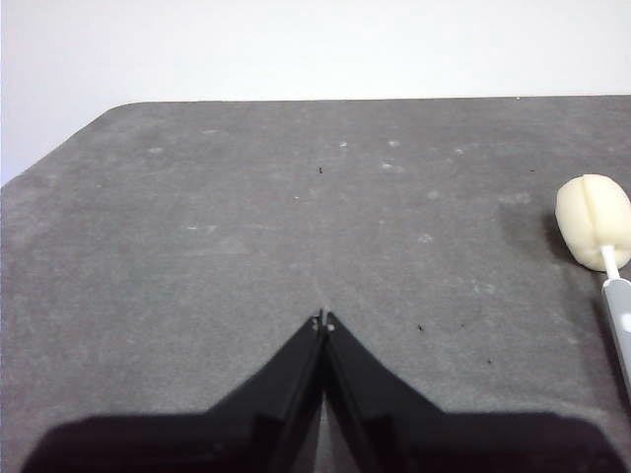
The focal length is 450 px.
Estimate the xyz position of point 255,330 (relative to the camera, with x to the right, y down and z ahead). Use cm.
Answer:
(-4.5, 6.2, 29.6)

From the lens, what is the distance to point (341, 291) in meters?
0.328

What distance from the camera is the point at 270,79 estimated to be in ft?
2.347

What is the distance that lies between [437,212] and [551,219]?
0.331 ft

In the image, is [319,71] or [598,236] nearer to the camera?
[598,236]

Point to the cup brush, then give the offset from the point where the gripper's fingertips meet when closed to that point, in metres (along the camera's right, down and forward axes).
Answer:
(600, 236), offset (0.200, -0.027, 0.192)

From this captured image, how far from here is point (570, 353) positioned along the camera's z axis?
0.275 meters

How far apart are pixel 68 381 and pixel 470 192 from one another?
378 millimetres

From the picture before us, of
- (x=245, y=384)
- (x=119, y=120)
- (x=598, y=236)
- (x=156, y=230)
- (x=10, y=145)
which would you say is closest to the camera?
(x=245, y=384)

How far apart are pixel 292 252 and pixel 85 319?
157mm

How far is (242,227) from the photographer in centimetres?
40.6

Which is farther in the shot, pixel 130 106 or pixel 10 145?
pixel 10 145

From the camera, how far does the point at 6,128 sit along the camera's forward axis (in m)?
0.763

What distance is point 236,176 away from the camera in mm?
495

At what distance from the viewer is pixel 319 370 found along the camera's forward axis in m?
0.115

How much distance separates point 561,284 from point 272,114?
1.564 feet

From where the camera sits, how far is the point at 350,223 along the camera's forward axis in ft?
1.345

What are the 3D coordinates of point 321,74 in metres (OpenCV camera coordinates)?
(-0.002, -0.258, 0.710)
